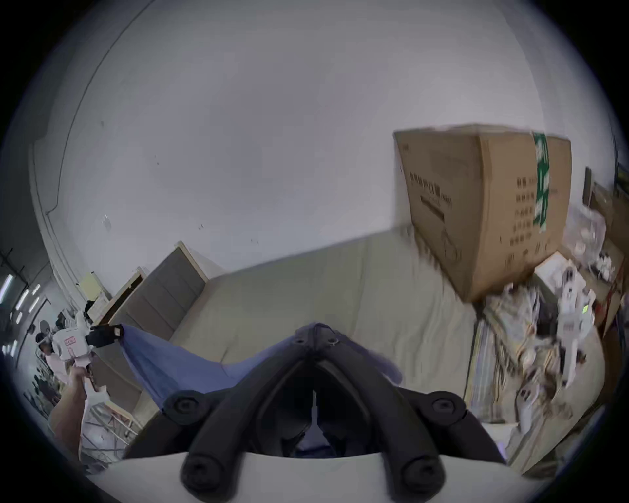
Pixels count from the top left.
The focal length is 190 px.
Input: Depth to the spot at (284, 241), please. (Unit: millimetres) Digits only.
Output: 1098
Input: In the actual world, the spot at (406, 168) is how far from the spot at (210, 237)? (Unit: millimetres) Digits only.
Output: 1245
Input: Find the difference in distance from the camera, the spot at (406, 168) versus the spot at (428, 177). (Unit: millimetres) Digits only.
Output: 194
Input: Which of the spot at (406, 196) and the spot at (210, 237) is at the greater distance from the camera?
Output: spot at (210, 237)
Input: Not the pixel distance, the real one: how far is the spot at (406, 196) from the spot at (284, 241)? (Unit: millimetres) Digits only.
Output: 735
